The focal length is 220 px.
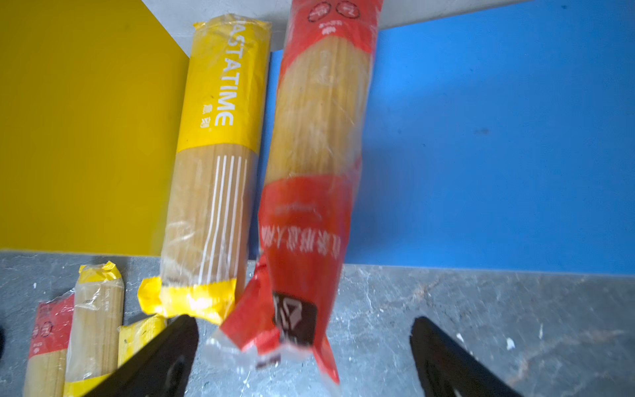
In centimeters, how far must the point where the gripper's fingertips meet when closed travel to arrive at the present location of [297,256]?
3.7

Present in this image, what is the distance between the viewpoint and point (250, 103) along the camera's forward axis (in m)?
0.195

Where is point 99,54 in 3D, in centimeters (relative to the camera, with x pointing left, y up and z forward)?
(14.6, 9.7, 15.8)

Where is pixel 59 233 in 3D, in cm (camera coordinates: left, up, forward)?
(14.9, -2.0, 13.5)

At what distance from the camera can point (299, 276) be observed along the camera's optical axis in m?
0.122

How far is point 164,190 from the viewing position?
0.210 meters

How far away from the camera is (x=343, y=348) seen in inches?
10.92

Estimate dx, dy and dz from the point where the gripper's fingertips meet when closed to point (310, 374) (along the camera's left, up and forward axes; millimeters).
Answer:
(-10, -157, 184)

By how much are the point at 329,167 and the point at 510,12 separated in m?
0.200

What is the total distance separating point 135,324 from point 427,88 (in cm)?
46.1

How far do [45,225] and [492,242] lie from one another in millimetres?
277

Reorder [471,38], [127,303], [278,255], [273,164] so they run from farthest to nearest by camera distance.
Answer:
[127,303], [471,38], [273,164], [278,255]

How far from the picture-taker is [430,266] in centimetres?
15.2

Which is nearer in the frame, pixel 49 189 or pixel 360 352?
pixel 49 189

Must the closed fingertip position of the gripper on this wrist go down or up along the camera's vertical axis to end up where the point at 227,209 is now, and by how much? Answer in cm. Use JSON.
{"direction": "up", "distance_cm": 4.3}

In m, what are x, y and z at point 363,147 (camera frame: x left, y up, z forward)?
(-0.049, 0.040, 0.184)

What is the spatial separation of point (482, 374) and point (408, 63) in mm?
207

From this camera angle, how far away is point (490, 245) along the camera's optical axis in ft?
0.481

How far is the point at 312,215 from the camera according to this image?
0.429 feet

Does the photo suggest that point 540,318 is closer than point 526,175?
No

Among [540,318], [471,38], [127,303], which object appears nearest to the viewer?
[471,38]

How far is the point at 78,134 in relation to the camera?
0.479 ft

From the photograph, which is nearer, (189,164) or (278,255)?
(278,255)

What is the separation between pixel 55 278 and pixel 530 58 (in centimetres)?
73.8

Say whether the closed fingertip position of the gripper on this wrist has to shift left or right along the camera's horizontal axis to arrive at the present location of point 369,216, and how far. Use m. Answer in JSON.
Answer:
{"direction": "right", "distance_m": 0.051}

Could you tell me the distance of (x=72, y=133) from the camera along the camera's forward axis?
0.143 meters

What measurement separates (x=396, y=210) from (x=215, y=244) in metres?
0.133
